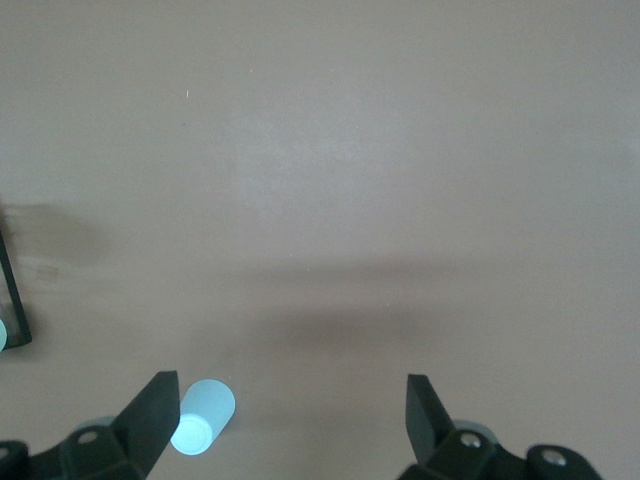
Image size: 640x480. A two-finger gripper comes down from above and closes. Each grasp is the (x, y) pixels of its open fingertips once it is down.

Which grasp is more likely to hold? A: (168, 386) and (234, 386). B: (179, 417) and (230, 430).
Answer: B

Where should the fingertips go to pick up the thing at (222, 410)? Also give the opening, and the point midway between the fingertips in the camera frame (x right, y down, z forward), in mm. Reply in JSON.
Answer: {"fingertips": [[179, 402], [227, 433]], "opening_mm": 77, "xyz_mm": [-161, 238, 520]}

